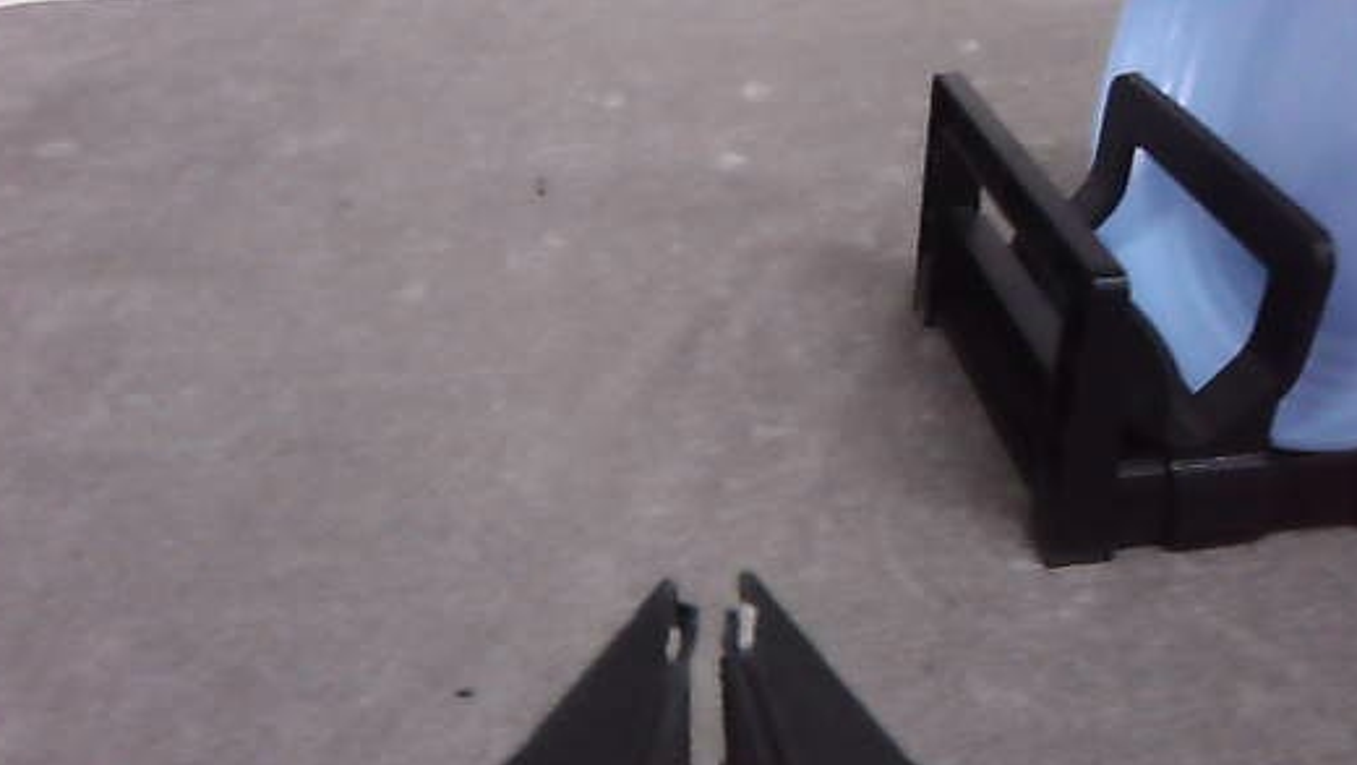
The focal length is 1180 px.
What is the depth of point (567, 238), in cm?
43.2
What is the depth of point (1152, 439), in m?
0.286
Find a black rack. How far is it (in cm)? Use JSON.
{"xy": [1133, 460], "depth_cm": 28.4}
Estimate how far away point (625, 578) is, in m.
0.287
